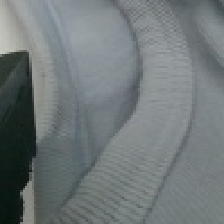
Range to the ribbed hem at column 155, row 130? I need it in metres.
0.122 metres
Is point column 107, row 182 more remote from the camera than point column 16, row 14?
No
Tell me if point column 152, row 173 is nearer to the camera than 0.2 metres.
Yes
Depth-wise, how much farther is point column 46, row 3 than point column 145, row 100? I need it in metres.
0.033 metres
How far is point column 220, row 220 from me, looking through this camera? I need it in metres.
0.103 metres
